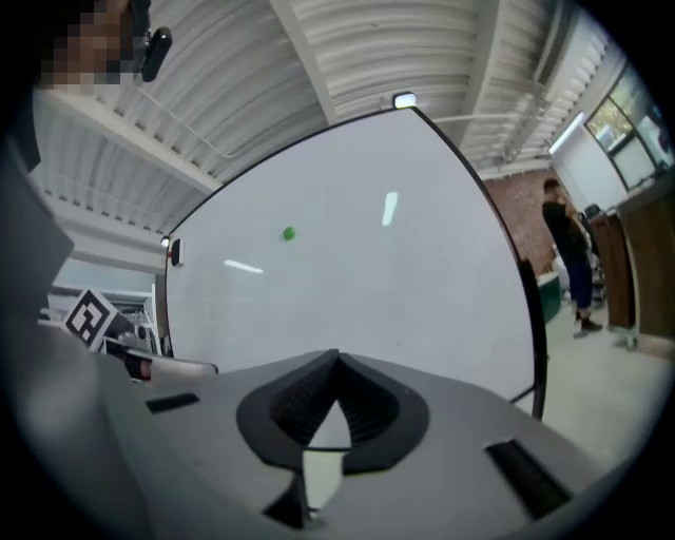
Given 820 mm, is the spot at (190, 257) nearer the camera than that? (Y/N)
Y
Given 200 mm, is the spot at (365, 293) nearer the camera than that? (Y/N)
N
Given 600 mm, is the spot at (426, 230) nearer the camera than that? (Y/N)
Y
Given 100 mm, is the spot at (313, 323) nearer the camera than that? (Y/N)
N
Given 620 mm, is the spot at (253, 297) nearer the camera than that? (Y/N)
Y
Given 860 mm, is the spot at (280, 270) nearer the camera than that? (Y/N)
Y
